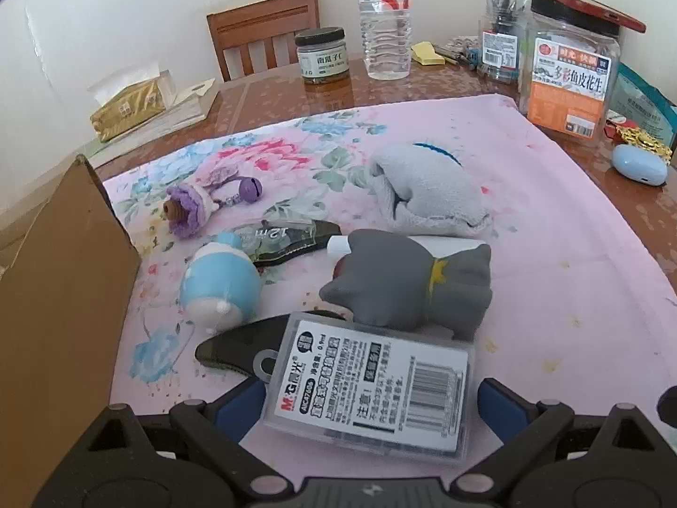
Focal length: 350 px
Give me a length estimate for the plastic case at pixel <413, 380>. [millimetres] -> Maybe 85 mm.
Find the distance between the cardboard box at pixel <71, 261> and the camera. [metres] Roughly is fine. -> The cardboard box at pixel <71, 261> sits about 0.15 m away.
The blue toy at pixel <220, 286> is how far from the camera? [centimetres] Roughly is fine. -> The depth is 16 cm.
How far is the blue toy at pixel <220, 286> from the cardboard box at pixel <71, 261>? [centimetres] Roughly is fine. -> About 10 cm.
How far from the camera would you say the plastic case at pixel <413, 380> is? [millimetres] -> Somewhere near 145 mm.
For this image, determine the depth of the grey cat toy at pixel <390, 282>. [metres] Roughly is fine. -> About 0.15 m.
